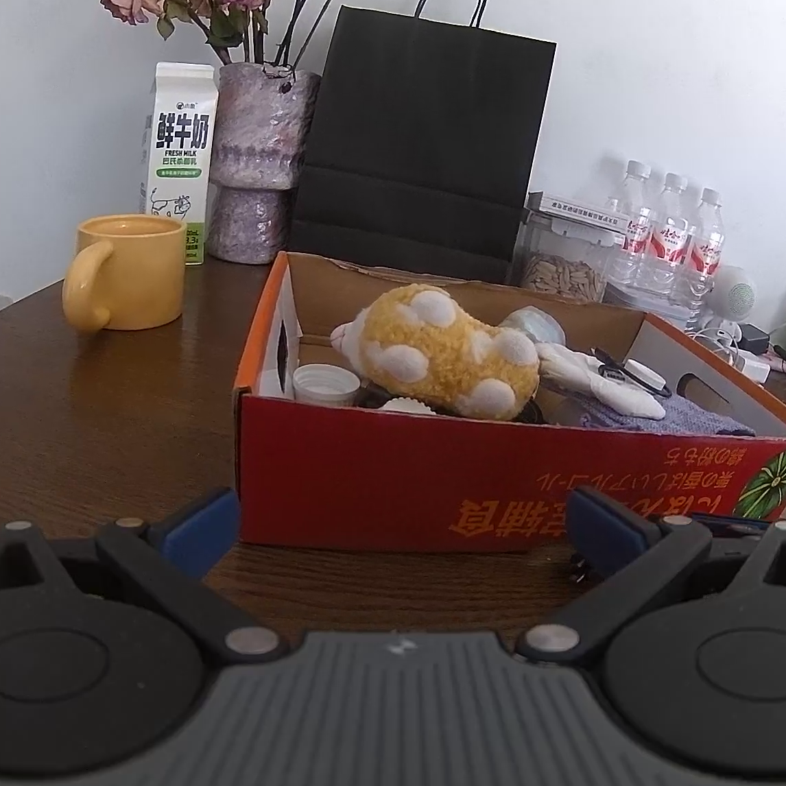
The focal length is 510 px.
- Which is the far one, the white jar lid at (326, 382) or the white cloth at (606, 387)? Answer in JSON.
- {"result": "white jar lid"}
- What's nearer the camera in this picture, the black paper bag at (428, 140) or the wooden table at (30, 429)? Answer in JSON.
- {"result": "wooden table"}
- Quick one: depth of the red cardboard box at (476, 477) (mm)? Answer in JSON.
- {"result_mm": 192}
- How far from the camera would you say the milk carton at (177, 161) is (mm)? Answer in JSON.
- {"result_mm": 486}
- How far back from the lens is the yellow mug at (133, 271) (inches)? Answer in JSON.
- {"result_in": 13.4}
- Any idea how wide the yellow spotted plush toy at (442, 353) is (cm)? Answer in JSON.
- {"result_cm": 5.4}
